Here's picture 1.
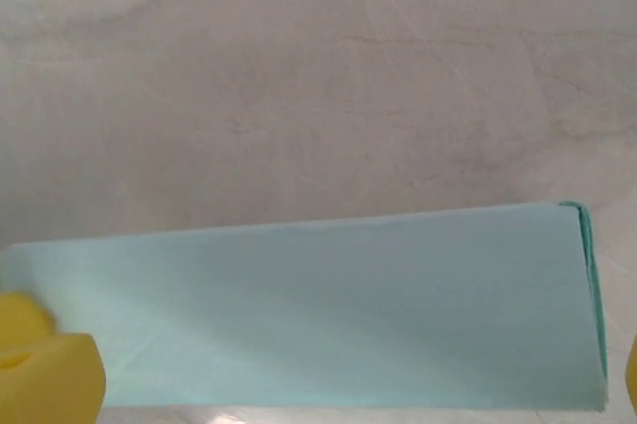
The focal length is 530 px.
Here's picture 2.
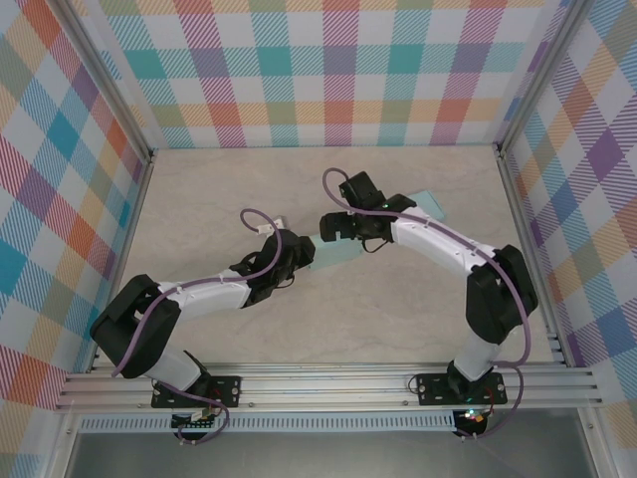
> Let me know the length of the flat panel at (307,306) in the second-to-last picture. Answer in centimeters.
approximately 13.2 cm
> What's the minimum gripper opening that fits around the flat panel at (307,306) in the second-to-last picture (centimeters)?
approximately 4.0 cm
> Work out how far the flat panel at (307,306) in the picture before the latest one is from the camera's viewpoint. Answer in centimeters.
approximately 11.8 cm
